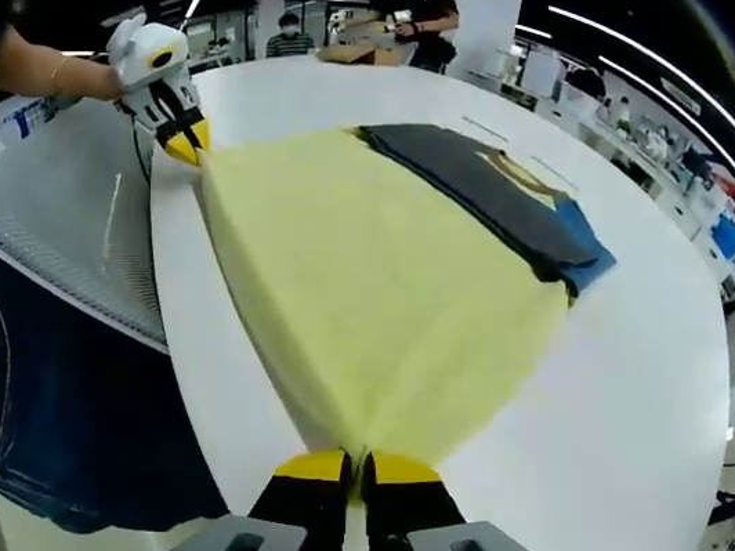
Between the yellow garment at x=365, y=289 and pixel x=444, y=450, the one lying at greater depth is the yellow garment at x=365, y=289.
The camera depth at pixel x=446, y=214 is 10in.
Seen from the camera, pixel x=332, y=456 lies at a depth of 4in.
The direct distance between the yellow garment at x=365, y=289 and pixel x=241, y=406 works out to 4in.
